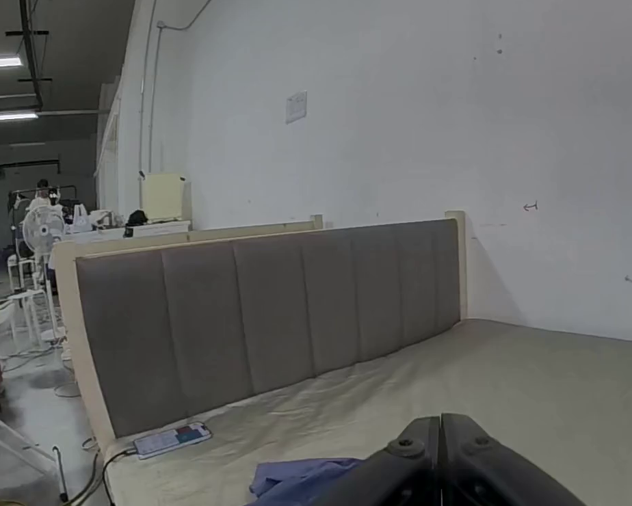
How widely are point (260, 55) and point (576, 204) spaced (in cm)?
235.9

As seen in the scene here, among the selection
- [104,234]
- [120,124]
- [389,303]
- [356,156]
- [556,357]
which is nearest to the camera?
[556,357]

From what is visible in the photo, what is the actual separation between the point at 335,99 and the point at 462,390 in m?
1.551

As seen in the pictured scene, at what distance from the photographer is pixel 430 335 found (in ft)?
3.873

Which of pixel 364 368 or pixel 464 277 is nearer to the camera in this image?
pixel 364 368

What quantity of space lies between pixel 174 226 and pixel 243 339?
338.1cm

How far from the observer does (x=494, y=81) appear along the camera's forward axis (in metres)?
1.130

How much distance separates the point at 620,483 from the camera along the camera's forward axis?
14.05 inches

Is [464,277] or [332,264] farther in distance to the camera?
[464,277]

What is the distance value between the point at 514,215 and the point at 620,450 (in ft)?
2.810

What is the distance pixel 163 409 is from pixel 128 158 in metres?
4.380

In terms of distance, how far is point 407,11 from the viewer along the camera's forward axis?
4.665 feet

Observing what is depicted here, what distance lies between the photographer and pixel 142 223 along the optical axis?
391.3cm

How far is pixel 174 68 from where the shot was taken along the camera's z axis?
4.388m

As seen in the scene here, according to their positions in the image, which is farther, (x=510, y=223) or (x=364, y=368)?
(x=510, y=223)

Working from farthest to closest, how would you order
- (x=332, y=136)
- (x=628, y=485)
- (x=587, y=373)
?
(x=332, y=136), (x=587, y=373), (x=628, y=485)

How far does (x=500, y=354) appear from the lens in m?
0.912

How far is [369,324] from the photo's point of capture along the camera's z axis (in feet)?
3.408

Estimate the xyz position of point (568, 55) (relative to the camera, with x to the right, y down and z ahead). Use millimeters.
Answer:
(714, -617, 895)

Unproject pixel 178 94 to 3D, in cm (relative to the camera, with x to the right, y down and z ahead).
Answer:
(-173.2, -180.4, 430.1)

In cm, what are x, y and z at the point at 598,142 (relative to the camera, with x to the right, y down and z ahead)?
(77.6, -32.7, 86.3)

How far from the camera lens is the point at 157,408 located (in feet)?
2.458

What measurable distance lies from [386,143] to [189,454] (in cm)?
136.2
